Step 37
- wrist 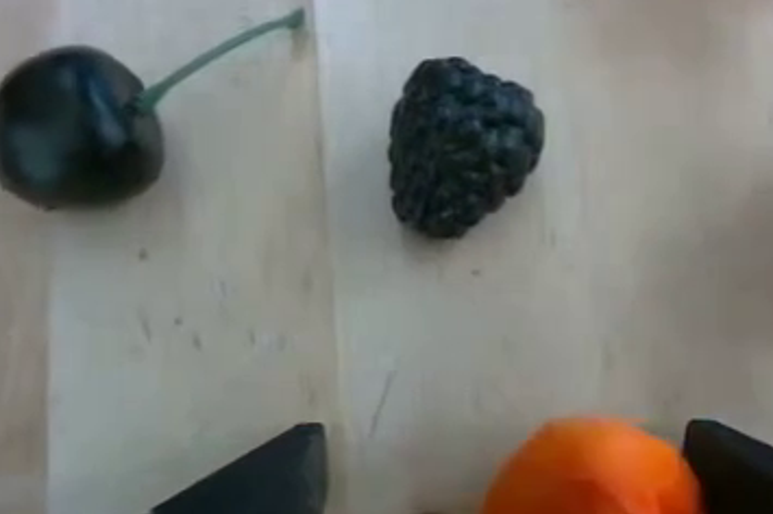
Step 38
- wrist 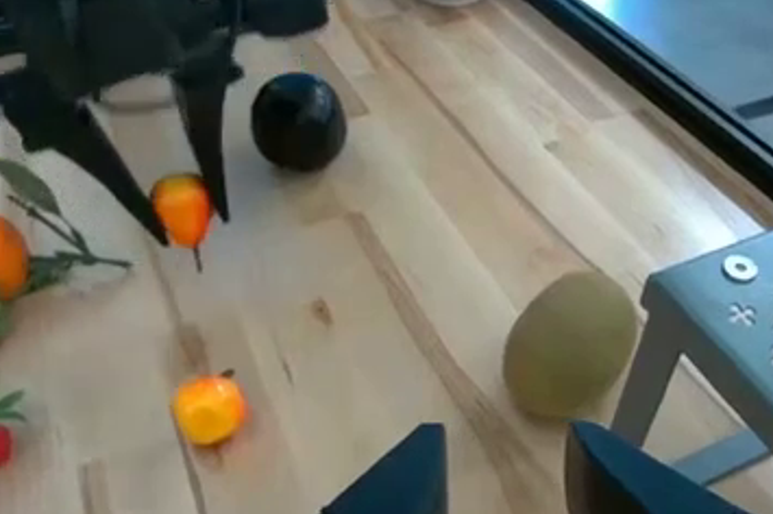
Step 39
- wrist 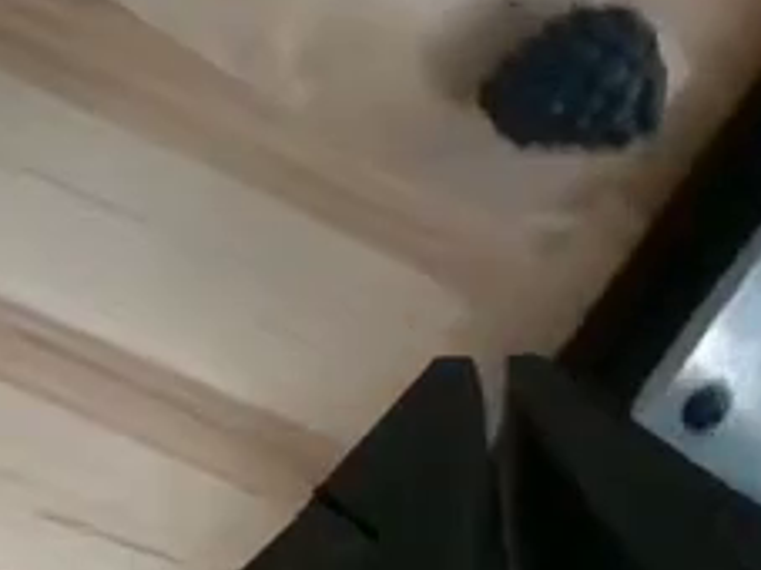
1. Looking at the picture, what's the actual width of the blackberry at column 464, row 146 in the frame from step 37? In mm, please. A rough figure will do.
22 mm.
